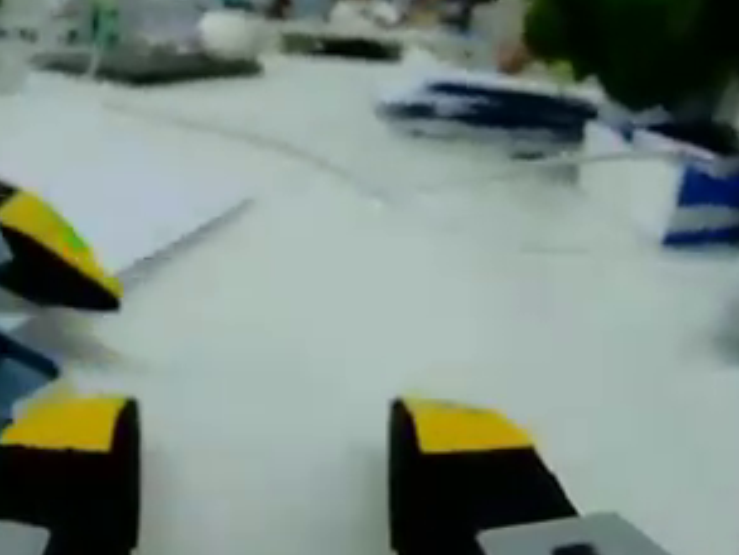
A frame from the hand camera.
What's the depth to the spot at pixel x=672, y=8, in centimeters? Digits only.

26.2

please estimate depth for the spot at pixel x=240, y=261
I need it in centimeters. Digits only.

22.5

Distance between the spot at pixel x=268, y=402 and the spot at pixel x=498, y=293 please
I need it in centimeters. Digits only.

11.3

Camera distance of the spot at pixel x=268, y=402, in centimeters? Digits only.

15.0

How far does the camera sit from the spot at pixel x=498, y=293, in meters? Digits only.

0.223

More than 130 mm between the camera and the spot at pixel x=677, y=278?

yes

